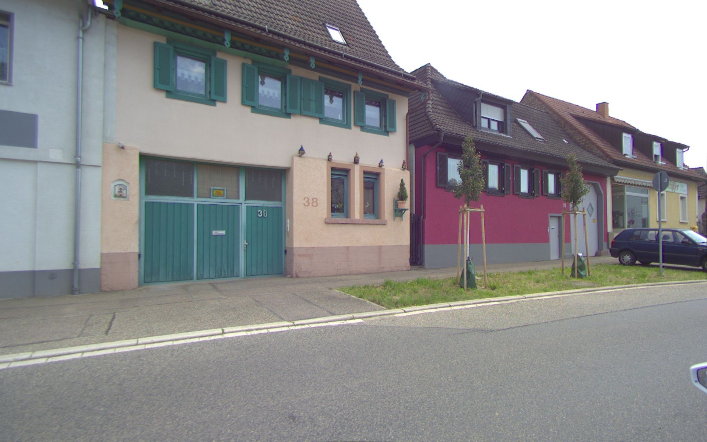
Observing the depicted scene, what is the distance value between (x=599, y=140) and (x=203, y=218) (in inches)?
859

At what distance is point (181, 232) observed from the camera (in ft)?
29.2

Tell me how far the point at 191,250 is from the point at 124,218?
1.65 meters

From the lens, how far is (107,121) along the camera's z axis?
7823mm

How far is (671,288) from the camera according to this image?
27.7 ft

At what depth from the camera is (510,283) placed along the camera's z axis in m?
8.99

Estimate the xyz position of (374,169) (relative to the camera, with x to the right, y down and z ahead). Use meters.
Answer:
(0.58, -1.63, 11.48)

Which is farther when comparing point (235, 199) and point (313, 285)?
point (235, 199)

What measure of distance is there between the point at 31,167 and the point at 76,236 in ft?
4.86

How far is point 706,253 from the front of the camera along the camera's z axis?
12060 millimetres

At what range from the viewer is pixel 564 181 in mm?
10966

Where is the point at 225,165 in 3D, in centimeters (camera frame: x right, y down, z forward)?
(-344, -148, 959)

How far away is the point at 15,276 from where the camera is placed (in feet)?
22.7

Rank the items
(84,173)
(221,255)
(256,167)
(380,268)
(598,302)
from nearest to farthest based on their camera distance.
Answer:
(598,302)
(84,173)
(221,255)
(256,167)
(380,268)

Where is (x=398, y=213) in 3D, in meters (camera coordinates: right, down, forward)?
(1.39, -0.33, 11.93)

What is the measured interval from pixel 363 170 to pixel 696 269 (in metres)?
11.1

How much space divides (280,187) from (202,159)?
216 cm

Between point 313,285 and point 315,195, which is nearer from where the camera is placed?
point 313,285

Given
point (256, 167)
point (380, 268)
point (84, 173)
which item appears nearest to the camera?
point (84, 173)

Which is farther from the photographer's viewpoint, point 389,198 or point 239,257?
point 389,198

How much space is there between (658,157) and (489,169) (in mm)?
17785

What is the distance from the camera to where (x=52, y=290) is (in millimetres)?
7160

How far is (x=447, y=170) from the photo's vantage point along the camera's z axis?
15.7 m
